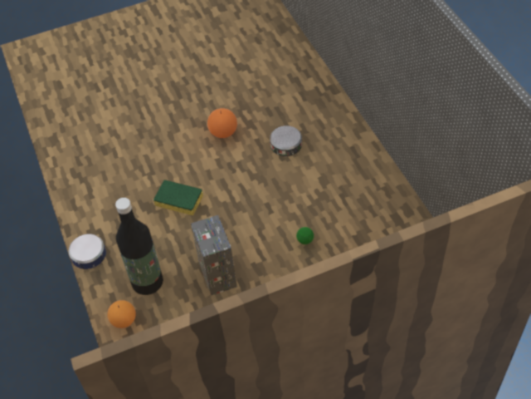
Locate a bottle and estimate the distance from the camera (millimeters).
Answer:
(138, 251), 1729 millimeters

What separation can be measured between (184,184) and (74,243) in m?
0.311

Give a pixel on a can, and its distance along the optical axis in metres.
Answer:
(87,251), 1.910 metres

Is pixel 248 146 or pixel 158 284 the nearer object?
pixel 158 284

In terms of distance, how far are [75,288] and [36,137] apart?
0.895 m

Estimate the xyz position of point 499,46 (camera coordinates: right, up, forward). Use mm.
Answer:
(1062, 693, 3619)

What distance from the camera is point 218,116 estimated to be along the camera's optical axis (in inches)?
83.05

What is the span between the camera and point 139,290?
185.4 cm

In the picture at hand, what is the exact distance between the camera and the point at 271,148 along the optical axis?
2.114 metres

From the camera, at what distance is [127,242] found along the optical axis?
171.2cm

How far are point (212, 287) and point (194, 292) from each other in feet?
0.190

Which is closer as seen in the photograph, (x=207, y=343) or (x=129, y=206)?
(x=207, y=343)

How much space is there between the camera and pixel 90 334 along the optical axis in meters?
2.817

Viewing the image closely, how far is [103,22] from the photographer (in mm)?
2485

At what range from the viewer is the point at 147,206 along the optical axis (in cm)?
202.9

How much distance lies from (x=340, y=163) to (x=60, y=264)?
137.9 centimetres

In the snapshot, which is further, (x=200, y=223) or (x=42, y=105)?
(x=42, y=105)

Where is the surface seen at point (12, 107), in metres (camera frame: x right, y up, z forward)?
(-1.123, 0.406, 3.540)

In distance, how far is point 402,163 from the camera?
79.77 inches
